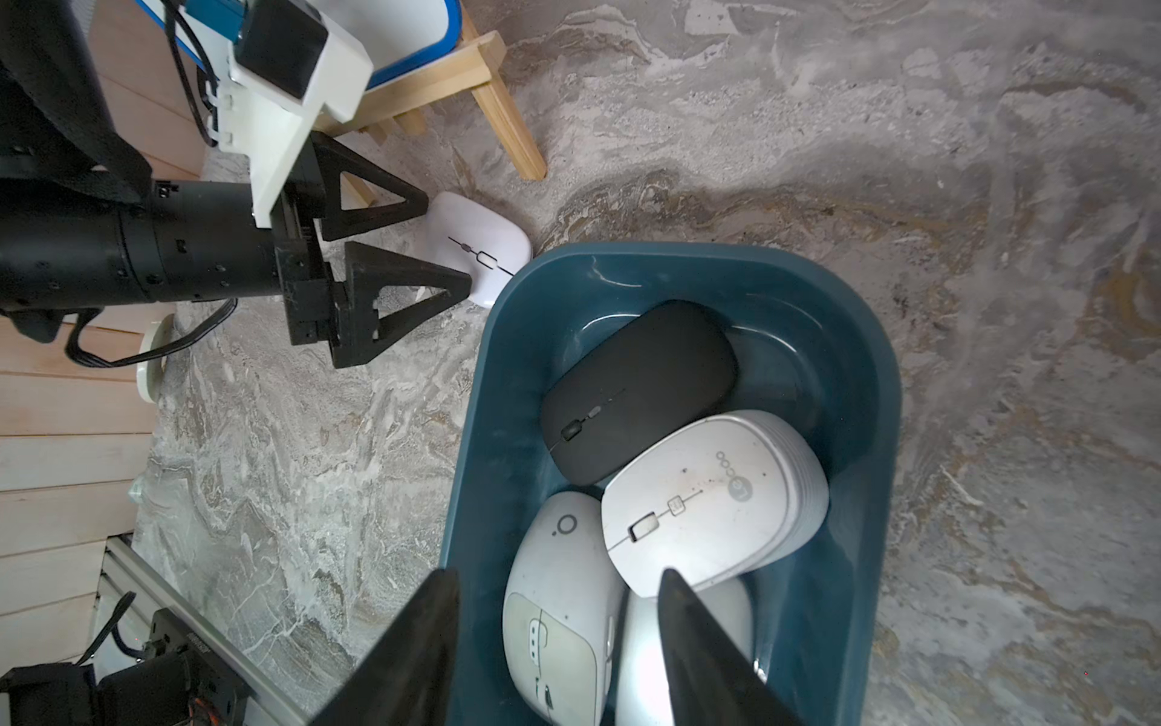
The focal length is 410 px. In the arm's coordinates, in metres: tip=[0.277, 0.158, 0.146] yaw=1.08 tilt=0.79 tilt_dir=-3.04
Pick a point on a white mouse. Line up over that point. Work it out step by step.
White mouse: at (709, 497)
Where the gripper would land: (668, 516)
Offset right in the picture ≈ 0.018 m
Offset up in the picture ≈ 0.009 m
Picture right, in the arm's axes = (cos(yaw), sin(yaw)) = (cos(1.08), sin(1.08)) = (0.471, 0.882)
Picture up, in the arm's axes = (-sin(yaw), cos(yaw)) = (-0.882, 0.471)
Move = offset right × picture right + offset up × picture up = 0.018 × (0.471, 0.882) + 0.009 × (-0.882, 0.471) = (0.001, 0.020) m
New position = tip + move = (0.277, 0.158) + (0.001, 0.020) = (0.278, 0.178) m
Distance to move = √(0.001² + 0.020²) = 0.02002 m
Lined up before moving (within 0.02 m)? 0.02002 ≥ 0.02, so no
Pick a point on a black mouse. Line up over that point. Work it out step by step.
Black mouse: at (641, 389)
Where the gripper would land: (668, 516)
Offset right in the picture ≈ -0.016 m
Offset up in the picture ≈ 0.055 m
Picture right, in the arm's axes = (cos(yaw), sin(yaw)) = (cos(1.08), sin(1.08)) = (0.471, 0.882)
Picture up, in the arm's axes = (-sin(yaw), cos(yaw)) = (-0.882, 0.471)
Move = offset right × picture right + offset up × picture up = -0.016 × (0.471, 0.882) + 0.055 × (-0.882, 0.471) = (-0.056, 0.012) m
New position = tip + move = (0.277, 0.158) + (-0.056, 0.012) = (0.221, 0.170) m
Distance to move = √((-0.056)² + 0.012²) = 0.057 m
Lined up before moving (within 0.02 m)? 0.057 ≥ 0.02, so no
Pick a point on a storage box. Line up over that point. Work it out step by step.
Storage box: at (880, 377)
Where the gripper would land: (668, 516)
Offset right in the picture ≈ 0.076 m
Offset up in the picture ≈ 0.051 m
Picture right, in the arm's axes = (cos(yaw), sin(yaw)) = (cos(1.08), sin(1.08)) = (0.471, 0.882)
Picture up, in the arm's axes = (-sin(yaw), cos(yaw)) = (-0.882, 0.471)
Move = offset right × picture right + offset up × picture up = 0.076 × (0.471, 0.882) + 0.051 × (-0.882, 0.471) = (-0.009, 0.091) m
New position = tip + move = (0.277, 0.158) + (-0.009, 0.091) = (0.268, 0.249) m
Distance to move = √((-0.009)² + 0.091²) = 0.091 m
Lined up before moving (within 0.02 m)? 0.091 ≥ 0.02, so no
